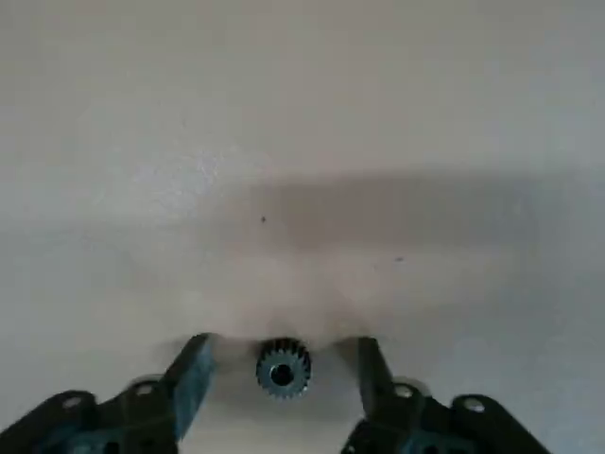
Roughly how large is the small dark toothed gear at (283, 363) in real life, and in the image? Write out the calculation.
Actual size ≈ 2.3 cm
Endpoints: (283, 338), (283, 398)
Size in the image = 398 − 338 = 60 px
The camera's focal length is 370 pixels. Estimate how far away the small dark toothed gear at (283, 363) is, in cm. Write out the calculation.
Distance from the camera = focal length × actual size / size in the image = 370 × 2.3 / 60 = 14.2 cm
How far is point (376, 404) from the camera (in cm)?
9.9
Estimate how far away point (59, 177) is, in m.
0.15
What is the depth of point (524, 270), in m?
0.15
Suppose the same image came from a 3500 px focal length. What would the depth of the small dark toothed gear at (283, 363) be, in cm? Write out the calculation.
Distance from the camera = focal length × actual size / size in the image = 3500 × 2.3 / 60 = 134.2 cm
